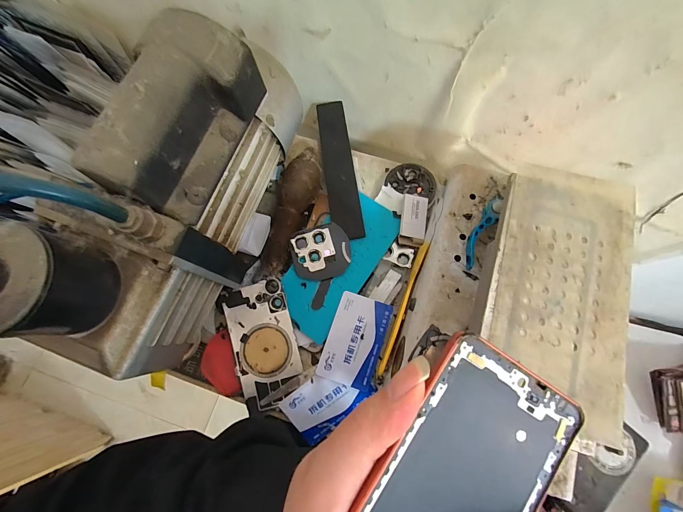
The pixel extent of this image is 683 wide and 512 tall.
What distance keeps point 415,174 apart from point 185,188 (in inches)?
9.64

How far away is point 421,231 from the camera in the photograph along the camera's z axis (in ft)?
1.071

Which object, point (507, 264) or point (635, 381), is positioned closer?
point (507, 264)

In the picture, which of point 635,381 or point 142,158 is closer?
point 142,158

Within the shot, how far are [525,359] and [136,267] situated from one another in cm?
25.0

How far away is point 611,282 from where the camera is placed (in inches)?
7.73

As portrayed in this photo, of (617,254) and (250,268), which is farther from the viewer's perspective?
(250,268)

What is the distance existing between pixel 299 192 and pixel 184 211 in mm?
135

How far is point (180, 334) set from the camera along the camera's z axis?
0.805 feet

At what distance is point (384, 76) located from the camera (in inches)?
13.37

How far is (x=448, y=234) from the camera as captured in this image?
26.5 cm

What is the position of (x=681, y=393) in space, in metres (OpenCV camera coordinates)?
(0.672, 0.271, 0.607)

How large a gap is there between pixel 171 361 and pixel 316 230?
0.177 m

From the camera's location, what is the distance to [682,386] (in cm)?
60.5

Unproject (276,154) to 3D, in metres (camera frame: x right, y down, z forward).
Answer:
(-0.061, -0.095, 0.287)

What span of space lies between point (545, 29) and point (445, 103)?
0.104 metres

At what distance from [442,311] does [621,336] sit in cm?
10.8

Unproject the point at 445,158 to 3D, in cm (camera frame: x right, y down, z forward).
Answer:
(13.9, -13.1, 41.3)

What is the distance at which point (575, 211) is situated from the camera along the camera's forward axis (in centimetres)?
20.9

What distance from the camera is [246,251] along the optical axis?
32.5cm

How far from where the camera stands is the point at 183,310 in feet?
0.768

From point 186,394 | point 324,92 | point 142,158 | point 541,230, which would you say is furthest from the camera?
point 186,394

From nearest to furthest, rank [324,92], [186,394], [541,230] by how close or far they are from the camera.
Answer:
[541,230] < [324,92] < [186,394]
